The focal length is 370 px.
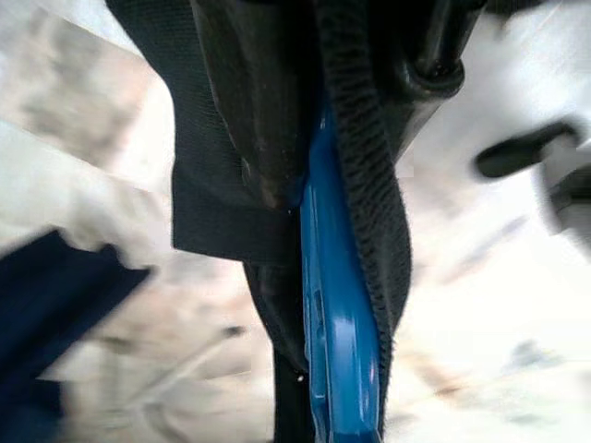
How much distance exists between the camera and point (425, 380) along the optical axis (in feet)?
3.153

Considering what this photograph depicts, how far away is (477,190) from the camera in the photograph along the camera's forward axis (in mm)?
722

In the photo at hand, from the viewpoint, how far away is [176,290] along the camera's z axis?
39.76 inches

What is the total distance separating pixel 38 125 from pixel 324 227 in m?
1.092

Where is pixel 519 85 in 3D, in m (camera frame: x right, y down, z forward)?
(0.379, -0.239, 0.623)

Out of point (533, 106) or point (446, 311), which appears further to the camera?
point (446, 311)

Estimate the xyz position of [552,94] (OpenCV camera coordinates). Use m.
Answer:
(0.432, -0.221, 0.617)

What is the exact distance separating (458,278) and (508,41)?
0.474 meters

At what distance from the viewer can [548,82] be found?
2.009 ft

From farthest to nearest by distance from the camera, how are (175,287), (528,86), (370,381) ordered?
(175,287) → (528,86) → (370,381)

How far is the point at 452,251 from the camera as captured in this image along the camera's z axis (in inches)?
31.17

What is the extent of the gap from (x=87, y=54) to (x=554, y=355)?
127.4 cm

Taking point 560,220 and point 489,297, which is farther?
point 489,297

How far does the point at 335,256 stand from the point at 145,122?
2.936 feet

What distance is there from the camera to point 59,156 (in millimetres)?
924

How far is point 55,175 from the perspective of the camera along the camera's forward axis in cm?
94.9

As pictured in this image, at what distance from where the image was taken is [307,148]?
0.220ft

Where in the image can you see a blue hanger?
[334, 370]
